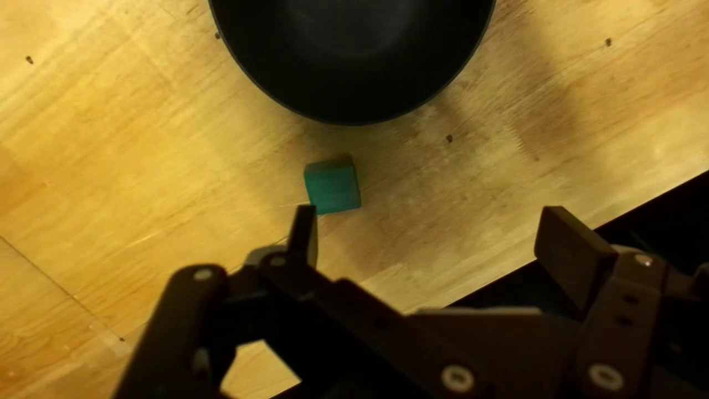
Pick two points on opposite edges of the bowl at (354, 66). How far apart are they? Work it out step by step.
Actual span ~ 14.6 cm
Edges: (236, 62), (467, 62)
Apparent span = 467 - 236 = 231 px
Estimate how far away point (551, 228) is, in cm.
15.0
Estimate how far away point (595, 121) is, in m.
0.346
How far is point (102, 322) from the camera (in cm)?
43.0
